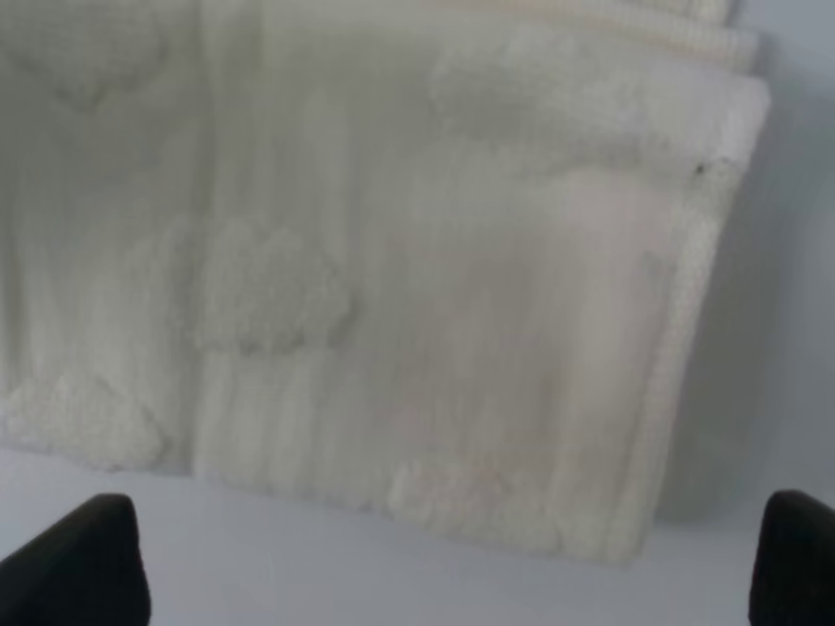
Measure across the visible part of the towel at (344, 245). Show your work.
Actual size ≈ 15.4 cm
Endpoints: (11, 179), (697, 316)
Size in the image = sqrt((697 - 11)^2 + (316 - 179)^2) = 700 px
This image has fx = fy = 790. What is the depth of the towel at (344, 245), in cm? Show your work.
Distance from the camera = focal length * actual size / size in the image = 790 * 15.4 / 700 = 17.4 cm
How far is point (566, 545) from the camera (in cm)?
17.2
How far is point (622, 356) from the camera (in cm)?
16.9
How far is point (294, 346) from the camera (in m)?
0.185
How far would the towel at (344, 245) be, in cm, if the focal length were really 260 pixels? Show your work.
Distance from the camera = focal length * actual size / size in the image = 260 * 15.4 / 700 = 5.7 cm
